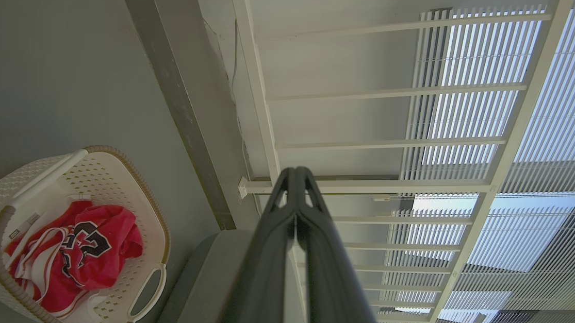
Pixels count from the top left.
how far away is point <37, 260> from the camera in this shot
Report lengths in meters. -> roughly 0.358 meters
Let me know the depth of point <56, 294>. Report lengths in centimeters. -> roughly 36.8 centimeters
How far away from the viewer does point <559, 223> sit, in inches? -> roughly 46.2 inches
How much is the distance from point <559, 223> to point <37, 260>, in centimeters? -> roughly 190.6 centimeters
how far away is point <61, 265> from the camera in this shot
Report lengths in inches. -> roughly 14.8 inches
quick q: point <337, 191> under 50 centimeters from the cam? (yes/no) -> no
